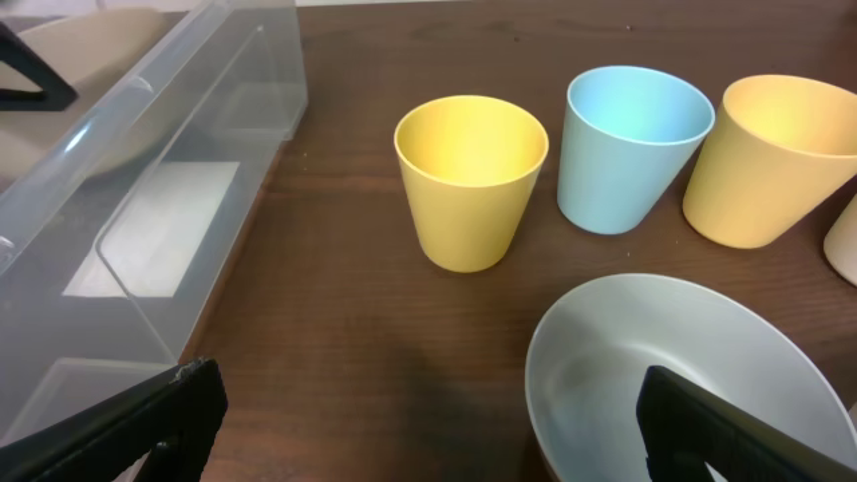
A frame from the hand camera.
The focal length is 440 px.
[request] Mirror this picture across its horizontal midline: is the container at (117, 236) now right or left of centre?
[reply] left
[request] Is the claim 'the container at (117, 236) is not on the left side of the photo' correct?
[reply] no
